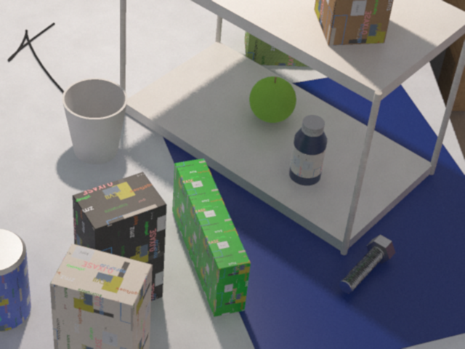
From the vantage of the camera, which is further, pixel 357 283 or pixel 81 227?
pixel 357 283

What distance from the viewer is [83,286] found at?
3.621ft

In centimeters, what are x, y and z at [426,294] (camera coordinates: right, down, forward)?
(25.1, 15.4, 137.1)

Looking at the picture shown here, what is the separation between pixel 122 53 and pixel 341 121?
340 mm

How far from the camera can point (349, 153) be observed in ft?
5.03

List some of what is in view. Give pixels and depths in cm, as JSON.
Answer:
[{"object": "cup", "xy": [95, 132], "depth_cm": 144.9}]

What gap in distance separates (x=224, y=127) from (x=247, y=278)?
1.089 feet

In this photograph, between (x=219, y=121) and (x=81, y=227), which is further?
(x=219, y=121)

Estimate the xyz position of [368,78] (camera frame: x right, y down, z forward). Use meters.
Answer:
(0.159, -0.112, 1.241)

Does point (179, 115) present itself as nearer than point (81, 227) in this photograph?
No

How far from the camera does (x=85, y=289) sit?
3.612 feet

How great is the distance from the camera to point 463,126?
2828 millimetres

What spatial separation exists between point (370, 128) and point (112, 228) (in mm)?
325

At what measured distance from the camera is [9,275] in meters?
1.21

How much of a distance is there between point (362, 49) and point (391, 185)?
0.27 m

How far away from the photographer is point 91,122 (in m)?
1.43

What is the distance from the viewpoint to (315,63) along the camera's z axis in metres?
1.27

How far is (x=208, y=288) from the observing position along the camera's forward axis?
1.32 m
